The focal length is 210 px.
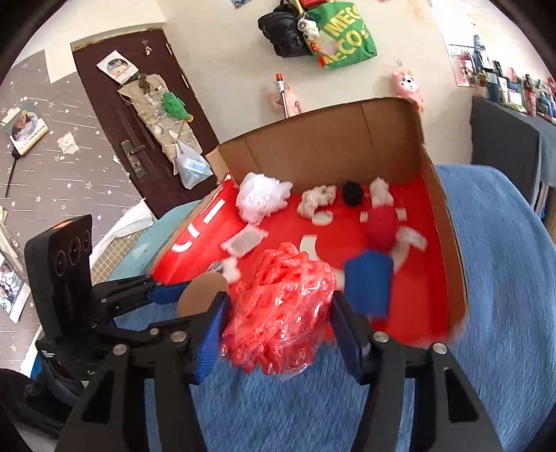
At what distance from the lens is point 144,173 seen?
3.423ft

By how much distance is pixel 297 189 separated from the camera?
1.248 ft

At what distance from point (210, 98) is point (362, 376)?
5.757 ft

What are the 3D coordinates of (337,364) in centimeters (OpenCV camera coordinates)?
(4.9, 10.3, 15.3)

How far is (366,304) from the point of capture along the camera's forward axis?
0.168m

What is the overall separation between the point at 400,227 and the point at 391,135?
14.6cm

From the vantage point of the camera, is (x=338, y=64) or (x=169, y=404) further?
(x=338, y=64)

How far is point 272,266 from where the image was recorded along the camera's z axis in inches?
4.38

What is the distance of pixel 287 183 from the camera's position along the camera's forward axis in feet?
1.183

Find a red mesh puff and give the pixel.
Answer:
(278, 306)

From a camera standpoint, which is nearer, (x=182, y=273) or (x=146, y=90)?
(x=182, y=273)

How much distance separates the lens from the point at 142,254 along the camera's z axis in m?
0.523

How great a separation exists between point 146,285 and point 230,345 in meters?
0.137

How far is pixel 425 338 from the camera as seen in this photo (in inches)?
4.90

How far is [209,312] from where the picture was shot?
0.093 meters

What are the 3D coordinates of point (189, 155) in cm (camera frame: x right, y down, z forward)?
(-56.0, -54.3, 117.9)

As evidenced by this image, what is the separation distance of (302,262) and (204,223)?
0.295 meters

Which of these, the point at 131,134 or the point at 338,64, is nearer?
the point at 338,64
